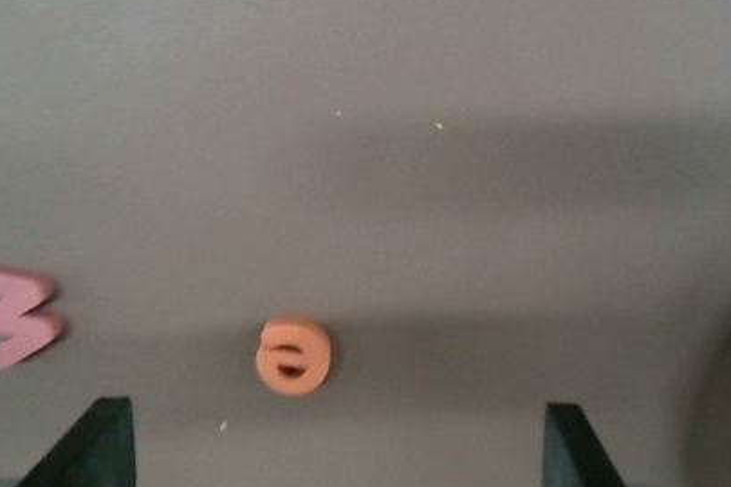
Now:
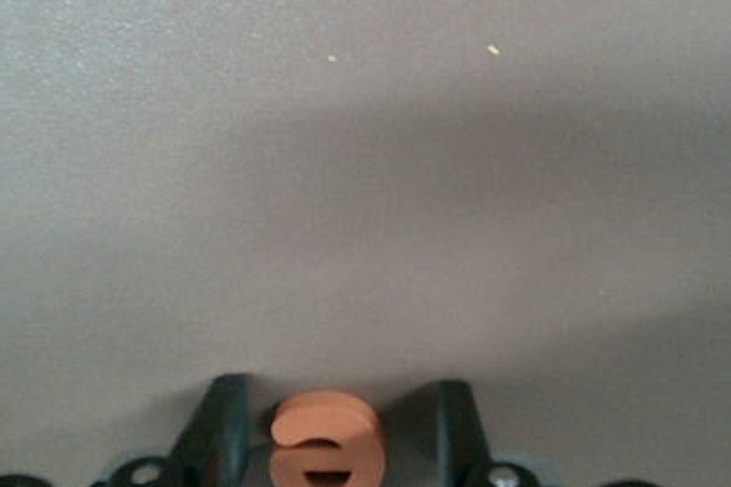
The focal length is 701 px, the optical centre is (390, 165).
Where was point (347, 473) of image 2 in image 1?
[304, 369]
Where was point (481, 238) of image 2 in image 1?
[411, 239]
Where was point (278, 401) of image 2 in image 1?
[269, 318]
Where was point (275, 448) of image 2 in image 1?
[261, 347]
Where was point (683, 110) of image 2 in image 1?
[548, 182]
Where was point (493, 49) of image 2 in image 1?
[438, 125]
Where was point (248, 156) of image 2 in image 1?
[275, 163]
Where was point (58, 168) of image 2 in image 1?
[153, 151]
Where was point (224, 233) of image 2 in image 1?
[251, 209]
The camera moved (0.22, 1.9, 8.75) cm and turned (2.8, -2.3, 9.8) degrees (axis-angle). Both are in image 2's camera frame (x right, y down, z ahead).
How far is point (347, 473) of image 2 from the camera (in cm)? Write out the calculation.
Same point in image 1: (304, 369)
Lens distortion: small
Corrected for the turn = (304, 369) rotated by (-2.8, 2.3, -9.8) degrees = (370, 415)
Shift in y = 415 - 473 = -58 px
Pixels from centre = 415 - 165 = 250 px
Depth = (focal length · move down - pixels from centre · move ahead) / shift = (701 · 1.9 - 250 · 8.75) / (-58) = (1331.9 - 2187.5) / (-58) = -855.6 / (-58) = 14.8 cm
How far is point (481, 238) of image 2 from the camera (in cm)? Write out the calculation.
Same point in image 1: (411, 239)
Lens distortion: small
Corrected for the turn = (411, 239) rotated by (-2.8, 2.3, -9.8) degrees = (455, 267)
Shift in y = 267 - 238 = 29 px
Pixels from centre = 267 - 165 = 102 px
Depth = (focal length · move down - pixels from centre · move ahead) / shift = (701 · 1.9 - 102 · 8.75) / 29 = (1331.9 - 892.5) / 29 = 439.4 / 29 = 15.2 cm
